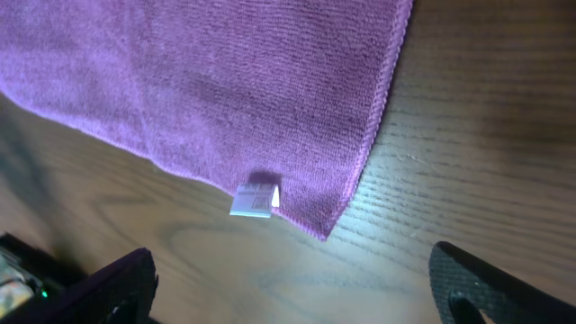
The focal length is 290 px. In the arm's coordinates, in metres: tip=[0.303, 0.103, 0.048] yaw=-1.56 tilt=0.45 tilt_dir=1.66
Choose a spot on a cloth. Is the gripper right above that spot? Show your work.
Cloth: at (232, 88)
Where the gripper would land: (338, 184)
Error right in the picture ≈ -0.060 m
Error up in the picture ≈ 0.040 m
Picture right, in the arm's axes = (cos(yaw), sin(yaw)) = (cos(-1.56), sin(-1.56)) = (0.011, -1.000)
Picture up, in the arm's axes = (-sin(yaw), cos(yaw)) = (1.000, 0.011)
Move = error right · picture right + error up · picture up = -0.060 · (0.011, -1.000) + 0.040 · (1.000, 0.011) = (0.039, 0.060) m
Target = tip + move = (0.303, 0.103) + (0.039, 0.060) = (0.342, 0.163) m
Distance to move = √(0.039² + 0.060²) = 0.072 m
Lined up (within 0.02 m)? 0.072 ≥ 0.02, so no
